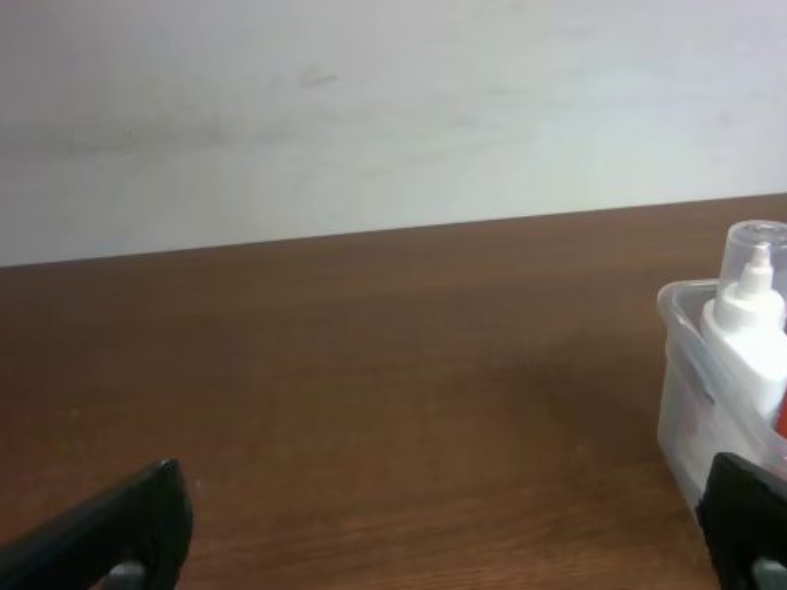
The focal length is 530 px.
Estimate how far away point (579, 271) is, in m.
0.518
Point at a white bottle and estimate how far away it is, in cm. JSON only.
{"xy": [741, 317], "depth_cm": 24.5}
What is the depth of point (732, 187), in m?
0.657
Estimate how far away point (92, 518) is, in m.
0.071
